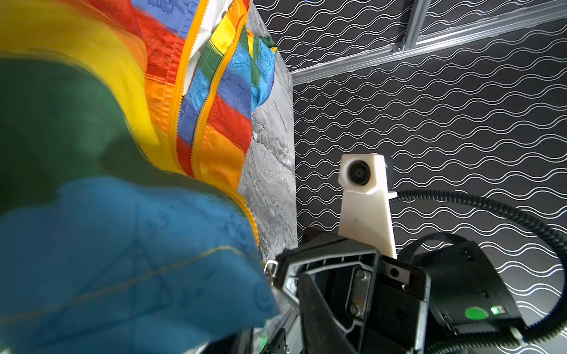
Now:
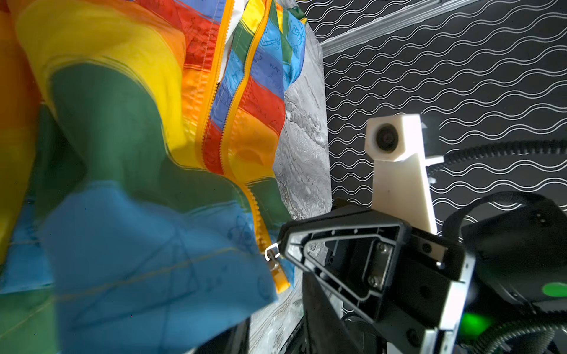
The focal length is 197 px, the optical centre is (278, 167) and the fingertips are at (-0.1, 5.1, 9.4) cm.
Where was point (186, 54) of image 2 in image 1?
[148, 63]
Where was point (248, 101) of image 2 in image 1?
[216, 119]
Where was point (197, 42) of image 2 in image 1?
[160, 53]
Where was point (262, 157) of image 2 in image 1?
[228, 176]
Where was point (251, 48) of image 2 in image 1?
[220, 68]
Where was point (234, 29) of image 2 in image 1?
[202, 47]
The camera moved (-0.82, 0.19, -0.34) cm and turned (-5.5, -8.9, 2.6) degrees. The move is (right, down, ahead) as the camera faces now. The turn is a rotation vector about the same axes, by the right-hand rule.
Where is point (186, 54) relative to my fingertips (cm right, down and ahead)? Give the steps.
Match in image 1: (148, 63)
Lens distortion: small
Without the rotation = (148, 63) rotated by (5.5, 8.9, -2.6) degrees = (178, 53)
Shift in x = 178 - 186 = -8 px, too small to triangulate
Depth by eye ≈ 18.2 cm
Right of the camera ≈ -8.5 cm
Down from the camera ≈ -9.8 cm
Offset = (right, down, depth) - fingertips = (-8.5, -9.8, 18.2) - (-0.1, 5.1, 9.4) = (-8.4, -14.9, 8.8) cm
Would the fingertips close on that exact spot? no
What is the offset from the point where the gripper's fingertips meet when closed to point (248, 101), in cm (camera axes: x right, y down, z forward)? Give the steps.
Match in image 1: (216, 119)
Lens distortion: small
Without the rotation = (216, 119) rotated by (5.5, 8.9, -2.6) degrees = (245, 103)
Shift in x = 245 - 248 = -3 px, too small to triangulate
Depth by eye ≈ 24.7 cm
Right of the camera ≈ -3.8 cm
Down from the camera ≈ -7.7 cm
Offset = (right, down, depth) - fingertips = (-3.8, -7.7, 24.7) - (-0.1, 5.1, 9.4) = (-3.7, -12.8, 15.3) cm
Would the fingertips close on that exact spot? no
